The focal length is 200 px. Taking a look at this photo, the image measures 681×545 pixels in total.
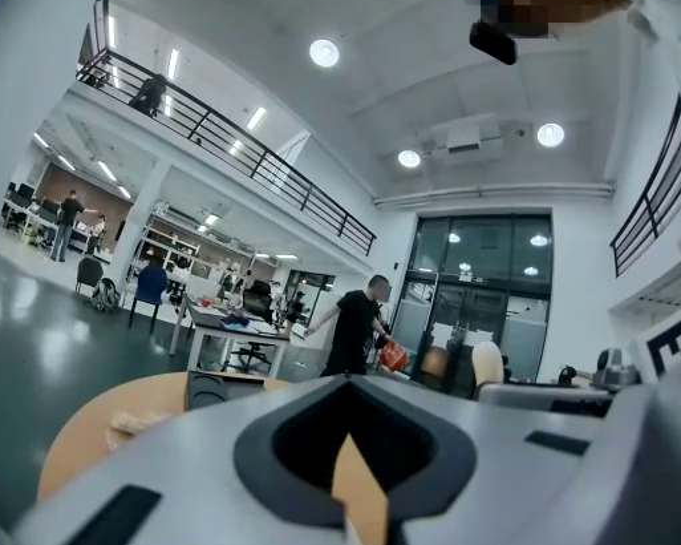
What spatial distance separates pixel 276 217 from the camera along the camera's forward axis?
11.856 ft

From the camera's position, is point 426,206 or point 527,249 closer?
point 527,249

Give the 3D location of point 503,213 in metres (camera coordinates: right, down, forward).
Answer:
(3.752, -1.400, 3.723)

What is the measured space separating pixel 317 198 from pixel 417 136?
2.863 meters

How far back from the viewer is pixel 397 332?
15.308 feet

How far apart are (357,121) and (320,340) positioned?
570.6cm

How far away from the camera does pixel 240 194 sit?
121.66 inches

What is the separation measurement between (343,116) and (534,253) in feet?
17.700

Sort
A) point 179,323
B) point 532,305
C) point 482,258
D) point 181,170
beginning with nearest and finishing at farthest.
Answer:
point 179,323 → point 181,170 → point 532,305 → point 482,258

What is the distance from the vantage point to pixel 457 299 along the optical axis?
401.6 centimetres

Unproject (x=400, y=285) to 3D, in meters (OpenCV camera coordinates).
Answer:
(1.515, 0.319, 4.929)

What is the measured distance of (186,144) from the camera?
2301 mm

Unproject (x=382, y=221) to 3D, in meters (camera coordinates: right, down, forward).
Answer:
(1.311, -1.600, 6.034)

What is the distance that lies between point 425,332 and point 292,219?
12.339 ft

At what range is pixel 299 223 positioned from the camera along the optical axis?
12.998 feet

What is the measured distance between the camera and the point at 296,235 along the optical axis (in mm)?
4009

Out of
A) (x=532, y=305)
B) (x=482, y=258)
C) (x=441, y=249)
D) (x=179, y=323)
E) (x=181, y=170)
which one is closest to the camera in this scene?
(x=179, y=323)

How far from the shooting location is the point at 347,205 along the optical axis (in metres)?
5.266

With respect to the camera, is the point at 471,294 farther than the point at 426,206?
No

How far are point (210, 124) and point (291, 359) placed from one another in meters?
4.845

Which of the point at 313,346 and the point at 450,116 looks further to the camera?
the point at 313,346

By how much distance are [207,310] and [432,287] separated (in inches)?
175.32

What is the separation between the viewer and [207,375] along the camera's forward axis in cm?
49.3
